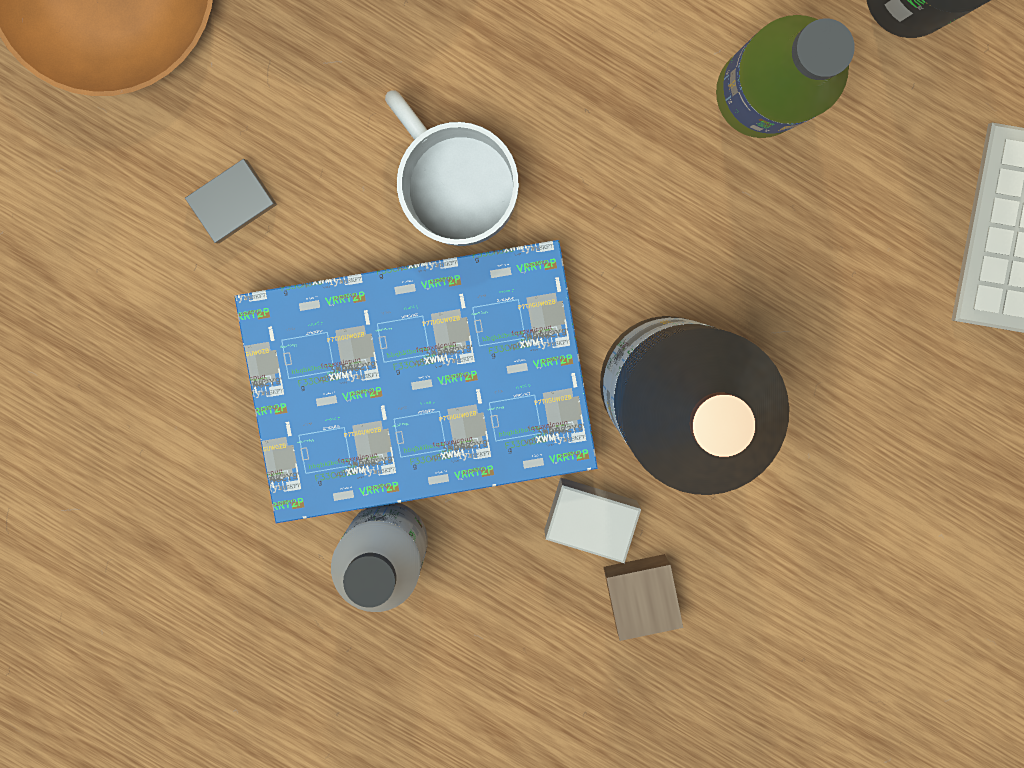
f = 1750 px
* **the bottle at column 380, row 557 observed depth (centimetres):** 101.2
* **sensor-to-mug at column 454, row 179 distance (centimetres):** 113.8
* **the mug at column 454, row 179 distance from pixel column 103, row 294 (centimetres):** 24.3
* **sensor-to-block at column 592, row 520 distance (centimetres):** 111.2
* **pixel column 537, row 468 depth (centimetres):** 109.2
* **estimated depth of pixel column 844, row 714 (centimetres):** 116.6
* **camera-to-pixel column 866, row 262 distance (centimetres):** 114.6
